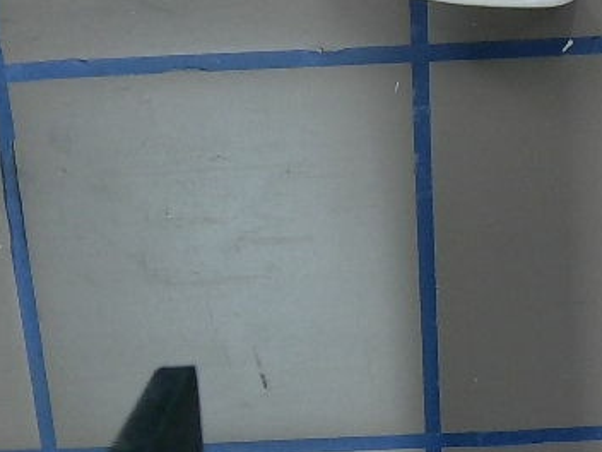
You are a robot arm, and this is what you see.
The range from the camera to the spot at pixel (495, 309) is 18.7 in.
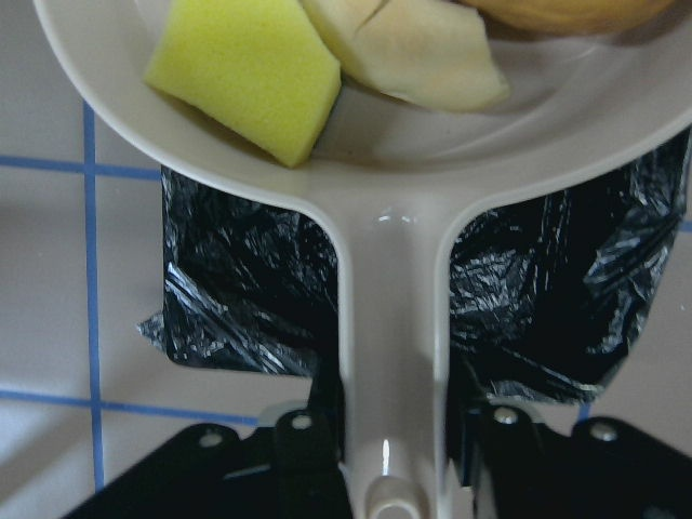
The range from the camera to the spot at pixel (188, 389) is 19.2 in.
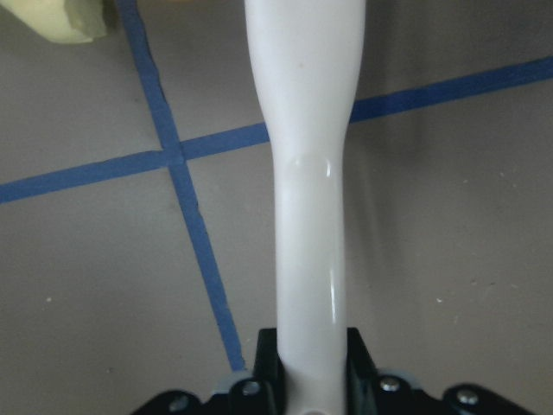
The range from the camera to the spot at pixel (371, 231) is 8.2 in.
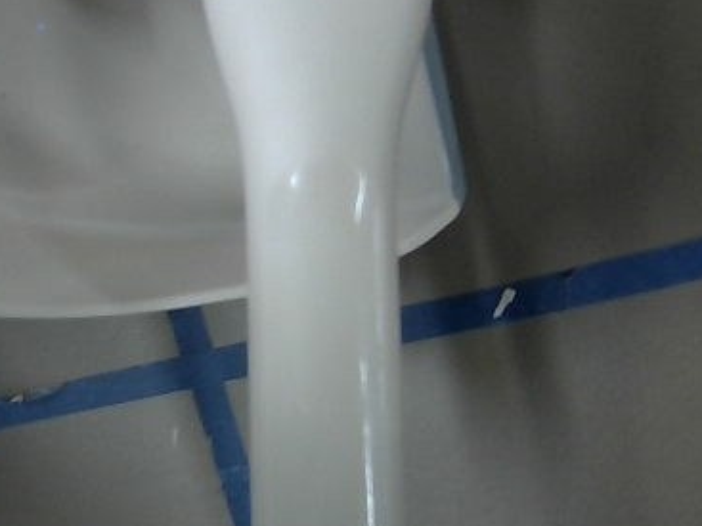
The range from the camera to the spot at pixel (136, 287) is 8.3 in.
